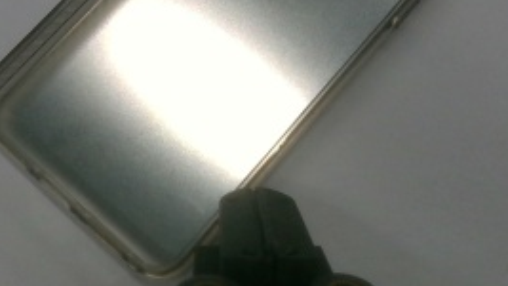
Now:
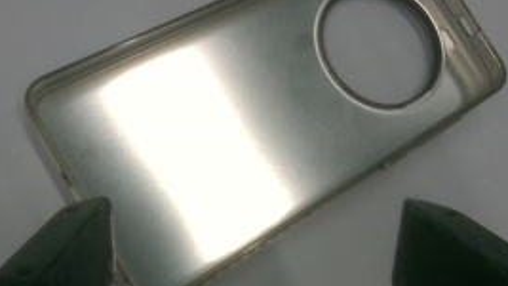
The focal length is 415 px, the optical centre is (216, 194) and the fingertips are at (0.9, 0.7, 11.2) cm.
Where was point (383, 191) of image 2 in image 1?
[413, 57]
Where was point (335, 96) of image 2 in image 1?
out of view
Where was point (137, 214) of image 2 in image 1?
[126, 179]
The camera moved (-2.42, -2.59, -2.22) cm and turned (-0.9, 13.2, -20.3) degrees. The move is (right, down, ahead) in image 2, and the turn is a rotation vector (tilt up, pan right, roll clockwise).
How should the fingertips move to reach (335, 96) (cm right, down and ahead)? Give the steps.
Match in image 1: out of view, so can't triangulate
Estimated depth: about 16.0 cm
Right of the camera = (x - centre x) * depth / focal length = (335 - 216) * 16.0 / 415 = 4.6 cm
Down from the camera = (y - centre y) * depth / focal length = (96 - 194) * 16.0 / 415 = -3.8 cm
From the fingertips = (right, down, depth) - fingertips = (4.6, -3.8, 16.0) - (0.9, 0.7, 11.2) = (3.7, -4.5, 4.8) cm
If I closed now, would that point be between the fingertips? no
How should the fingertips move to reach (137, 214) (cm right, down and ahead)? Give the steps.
Match in image 1: (126, 179)
Lens distortion: small
Without the rotation = (126, 179) rotated by (0.9, -13.2, 20.3) degrees = (34, 121)
Disparity in x = 34 - 137 = -103 px
Pixels from centre = 34 - 216 = -182 px
Depth = (focal length * move right - pixels from centre * move ahead) / disparity = (415 * (-2.42) - (-182) * (-2.22)) / (-103) = (-1004.3 - 404.04) / (-103) = -1408.34 / (-103) = 13.7 cm
Right of the camera = (x - centre x) * depth / focal length = (137 - 216) * 13.7 / 415 = -2.6 cm
Down from the camera = (y - centre y) * depth / focal length = (214 - 194) * 13.7 / 415 = 0.7 cm
From the fingertips = (right, down, depth) - fingertips = (-2.6, 0.7, 13.7) - (0.9, 0.7, 11.2) = (-3.5, 0.0, 2.5) cm
If I closed now, would that point be between the fingertips? no
